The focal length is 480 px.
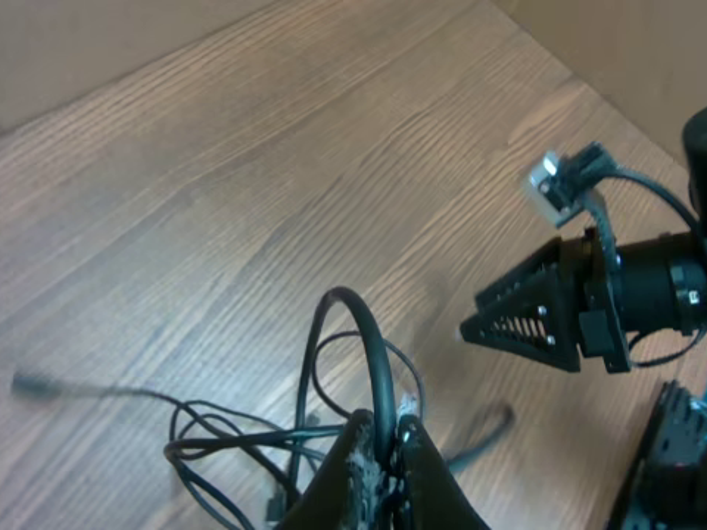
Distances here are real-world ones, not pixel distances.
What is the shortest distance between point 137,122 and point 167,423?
0.334 m

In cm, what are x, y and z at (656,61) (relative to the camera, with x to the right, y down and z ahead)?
(48.6, -32.8, 72.5)

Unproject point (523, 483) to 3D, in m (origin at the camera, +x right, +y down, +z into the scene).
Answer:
(0.183, 0.235, 0.498)

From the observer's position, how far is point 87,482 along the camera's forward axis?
1.340ft

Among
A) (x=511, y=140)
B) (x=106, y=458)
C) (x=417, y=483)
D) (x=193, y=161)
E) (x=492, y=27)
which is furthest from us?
(x=492, y=27)

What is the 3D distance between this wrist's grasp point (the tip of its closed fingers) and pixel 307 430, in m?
0.387

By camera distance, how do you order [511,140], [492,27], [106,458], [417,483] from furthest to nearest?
[492,27], [511,140], [106,458], [417,483]

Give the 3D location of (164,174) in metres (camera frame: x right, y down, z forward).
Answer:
(-0.206, -0.099, 0.541)

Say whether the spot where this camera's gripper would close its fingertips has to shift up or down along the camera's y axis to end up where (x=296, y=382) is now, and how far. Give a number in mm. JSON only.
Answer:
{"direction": "down", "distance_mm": 83}

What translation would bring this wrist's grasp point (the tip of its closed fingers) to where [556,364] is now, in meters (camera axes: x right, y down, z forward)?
(0.123, 0.030, 0.200)

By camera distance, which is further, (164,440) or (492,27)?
(492,27)

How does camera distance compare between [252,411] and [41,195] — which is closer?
[252,411]

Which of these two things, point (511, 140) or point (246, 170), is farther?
point (511, 140)

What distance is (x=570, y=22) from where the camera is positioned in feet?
2.557

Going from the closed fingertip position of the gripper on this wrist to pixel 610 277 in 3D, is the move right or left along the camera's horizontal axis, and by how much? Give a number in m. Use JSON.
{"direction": "right", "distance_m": 0.151}

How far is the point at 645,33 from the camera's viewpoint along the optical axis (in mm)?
712

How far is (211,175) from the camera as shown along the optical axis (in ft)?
1.820

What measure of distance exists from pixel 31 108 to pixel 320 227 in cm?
32.0

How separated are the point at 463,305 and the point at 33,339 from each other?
1.423 ft

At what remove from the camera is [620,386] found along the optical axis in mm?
580

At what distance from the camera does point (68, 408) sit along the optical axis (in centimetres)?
42.7

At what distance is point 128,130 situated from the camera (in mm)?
553

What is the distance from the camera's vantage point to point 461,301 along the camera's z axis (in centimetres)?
57.1

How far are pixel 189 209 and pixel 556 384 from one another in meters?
0.468

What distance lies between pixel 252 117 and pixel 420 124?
23.1 centimetres

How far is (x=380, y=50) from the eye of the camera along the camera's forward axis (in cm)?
71.6

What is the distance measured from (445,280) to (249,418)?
0.273m
